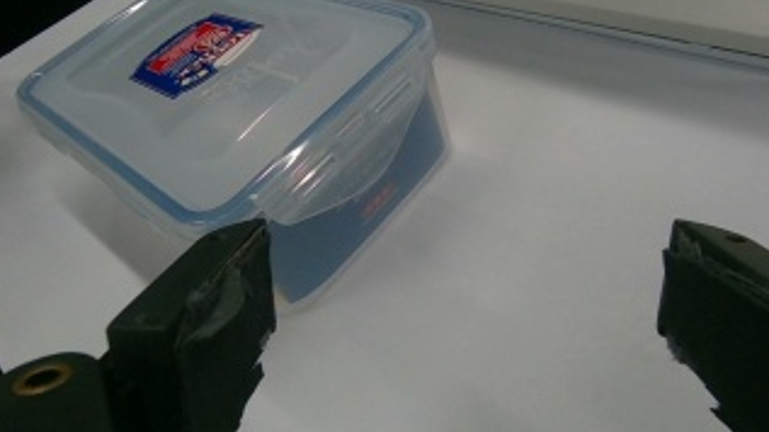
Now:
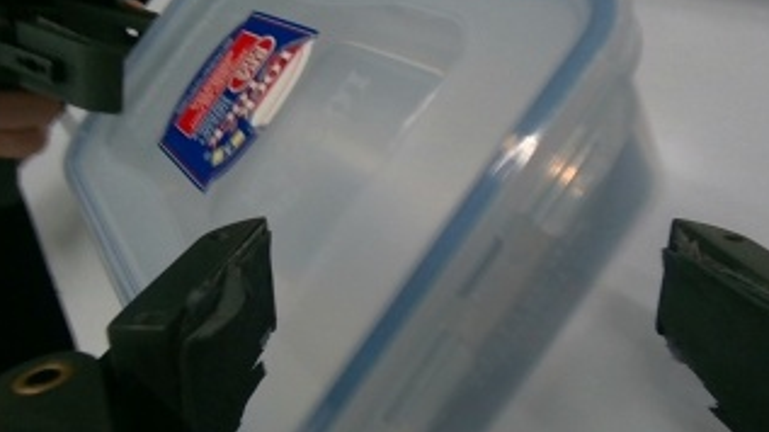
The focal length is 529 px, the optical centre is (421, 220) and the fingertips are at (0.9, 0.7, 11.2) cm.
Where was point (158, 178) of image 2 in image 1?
[128, 96]
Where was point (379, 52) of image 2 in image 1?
[300, 33]
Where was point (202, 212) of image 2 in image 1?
[172, 109]
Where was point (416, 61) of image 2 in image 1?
[321, 39]
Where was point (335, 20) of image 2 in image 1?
[273, 18]
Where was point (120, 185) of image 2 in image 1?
[83, 102]
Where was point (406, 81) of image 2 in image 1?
[315, 47]
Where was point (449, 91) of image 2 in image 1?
[338, 59]
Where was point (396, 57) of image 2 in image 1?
[310, 36]
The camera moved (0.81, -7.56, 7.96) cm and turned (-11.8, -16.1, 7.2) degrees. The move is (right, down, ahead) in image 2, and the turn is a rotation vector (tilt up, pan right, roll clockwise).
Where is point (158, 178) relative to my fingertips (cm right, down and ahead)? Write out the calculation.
In image 1: (128, 96)
Lens distortion: small
Without the rotation = (128, 96) rotated by (11.8, 16.1, -7.2) degrees = (270, 23)
Disparity in y = 23 − 178 = -155 px
Pixels from centre = 23 − 220 = -197 px
Depth = (focal length × move down − pixels from centre × move ahead) ÷ disparity = (529 × (-7.56) − (-197) × 7.96) ÷ (-155) = (-3999.24 − (-1568.12)) ÷ (-155) = -2431.12 ÷ (-155) = 15.7 cm
Right of the camera = (x − centre x) × depth ÷ focal length = (158 − 421) × 15.7 ÷ 529 = -7.8 cm
Down from the camera = (y − centre y) × depth ÷ focal length = (178 − 220) × 15.7 ÷ 529 = -1.2 cm
Offset = (right, down, depth) − fingertips = (-7.8, -1.2, 15.7) − (0.9, 0.7, 11.2) = (-8.7, -1.9, 4.5) cm
Would the fingertips close on that exact spot? no
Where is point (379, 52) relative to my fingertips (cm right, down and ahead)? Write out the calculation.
In image 1: (300, 33)
Lens distortion: small
Without the rotation = (300, 33) rotated by (11.8, 16.1, -7.2) degrees = (416, -84)
Disparity in y = -84 − 52 = -136 px
Pixels from centre = -84 − 220 = -304 px
Depth = (focal length × move down − pixels from centre × move ahead) ÷ disparity = (529 × (-7.56) − (-304) × 7.96) ÷ (-136) = (-3999.24 − (-2419.84)) ÷ (-136) = -1579.4 ÷ (-136) = 11.6 cm
Right of the camera = (x − centre x) × depth ÷ focal length = (379 − 421) × 11.6 ÷ 529 = -0.9 cm
Down from the camera = (y − centre y) × depth ÷ focal length = (52 − 220) × 11.6 ÷ 529 = -3.7 cm
Offset = (right, down, depth) − fingertips = (-0.9, -3.7, 11.6) − (0.9, 0.7, 11.2) = (-1.8, -4.4, 0.4) cm
Would the fingertips close on that exact spot? no
